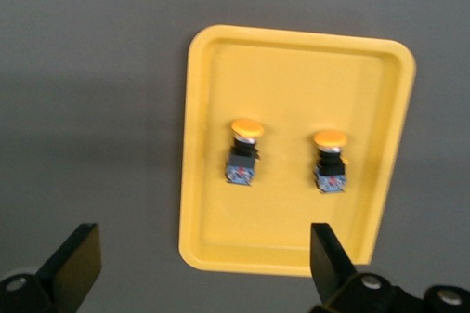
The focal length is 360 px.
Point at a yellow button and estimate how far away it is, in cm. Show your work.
Pixel: (247, 128)
Endpoints: (232, 128), (263, 128)
Size in the image = 263 - 232 = 31 px
True size: about 3.8 cm
Distance = focal length * true size / size in the image = 360 * 3.8 / 31 = 44.1 cm
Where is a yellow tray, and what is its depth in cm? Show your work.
Pixel: (300, 84)
Endpoints: (184, 145), (393, 162)
Size in the image = sqrt((393 - 184)^2 + (162 - 145)^2) = 210 px
True size: about 26.8 cm
Distance = focal length * true size / size in the image = 360 * 26.8 / 210 = 45.9 cm
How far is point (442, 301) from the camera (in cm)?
9.3
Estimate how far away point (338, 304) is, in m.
0.092
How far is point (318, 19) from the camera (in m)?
0.436
